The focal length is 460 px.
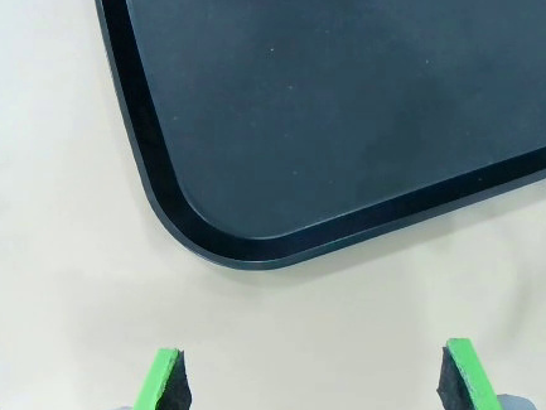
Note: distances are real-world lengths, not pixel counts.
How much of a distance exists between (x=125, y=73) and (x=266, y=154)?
88 millimetres

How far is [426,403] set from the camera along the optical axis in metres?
0.22

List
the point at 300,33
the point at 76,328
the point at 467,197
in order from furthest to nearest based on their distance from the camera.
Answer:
the point at 76,328, the point at 300,33, the point at 467,197

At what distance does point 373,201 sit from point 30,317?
0.714 feet

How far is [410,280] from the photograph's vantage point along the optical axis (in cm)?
22.1

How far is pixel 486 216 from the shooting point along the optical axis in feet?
0.70

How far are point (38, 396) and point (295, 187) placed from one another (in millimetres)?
217

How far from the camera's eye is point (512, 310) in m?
0.21

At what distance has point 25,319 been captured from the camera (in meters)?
0.26

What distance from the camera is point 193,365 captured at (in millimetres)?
239

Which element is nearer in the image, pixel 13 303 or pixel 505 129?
pixel 505 129

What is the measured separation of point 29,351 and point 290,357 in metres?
0.17

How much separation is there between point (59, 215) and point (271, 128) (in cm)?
13.3

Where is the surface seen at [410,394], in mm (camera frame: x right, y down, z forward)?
(72, 101, 222)

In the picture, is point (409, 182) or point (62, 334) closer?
point (409, 182)

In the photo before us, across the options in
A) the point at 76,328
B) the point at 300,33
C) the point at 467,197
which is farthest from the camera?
the point at 76,328

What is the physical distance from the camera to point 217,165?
23.1 cm

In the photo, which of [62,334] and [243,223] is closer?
[243,223]

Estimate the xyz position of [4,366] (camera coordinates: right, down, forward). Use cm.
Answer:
(-18.5, 10.5, 26.0)

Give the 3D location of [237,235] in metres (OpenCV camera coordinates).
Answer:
(-0.018, 0.015, 0.230)

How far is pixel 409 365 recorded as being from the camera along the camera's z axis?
0.22m

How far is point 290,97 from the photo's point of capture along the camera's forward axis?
224 mm

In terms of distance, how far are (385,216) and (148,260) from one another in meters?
0.13
